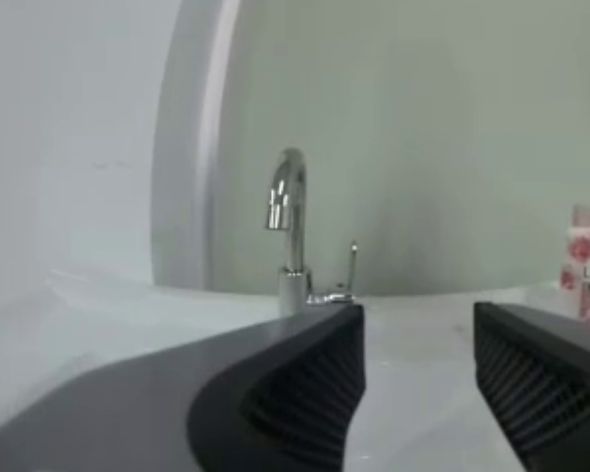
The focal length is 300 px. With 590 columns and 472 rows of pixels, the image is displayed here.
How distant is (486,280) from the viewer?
0.536 m

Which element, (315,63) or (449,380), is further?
(315,63)

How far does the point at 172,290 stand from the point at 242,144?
0.984 feet

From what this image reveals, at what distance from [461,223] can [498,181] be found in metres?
0.121

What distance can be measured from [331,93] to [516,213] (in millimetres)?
469

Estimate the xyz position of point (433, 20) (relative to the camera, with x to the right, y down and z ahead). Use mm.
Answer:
(262, -460, 474)

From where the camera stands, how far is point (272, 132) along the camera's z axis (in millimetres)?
599

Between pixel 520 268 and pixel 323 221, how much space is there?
431 millimetres

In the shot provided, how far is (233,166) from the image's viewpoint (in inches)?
24.79

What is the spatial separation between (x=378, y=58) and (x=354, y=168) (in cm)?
23.9

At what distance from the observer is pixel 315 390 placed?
0.282ft

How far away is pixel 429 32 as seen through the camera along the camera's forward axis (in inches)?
18.95

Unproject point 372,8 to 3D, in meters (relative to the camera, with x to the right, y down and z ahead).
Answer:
(0.128, -0.482, 0.506)

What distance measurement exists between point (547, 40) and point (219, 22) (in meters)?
0.766

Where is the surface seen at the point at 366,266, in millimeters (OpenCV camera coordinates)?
(137, 63, 592)

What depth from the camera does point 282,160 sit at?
27.9 cm

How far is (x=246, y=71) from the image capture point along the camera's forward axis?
595mm

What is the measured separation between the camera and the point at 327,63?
550 mm

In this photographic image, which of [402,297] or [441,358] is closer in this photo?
[441,358]

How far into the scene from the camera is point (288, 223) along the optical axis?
26.2 cm

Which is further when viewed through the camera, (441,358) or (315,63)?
(315,63)
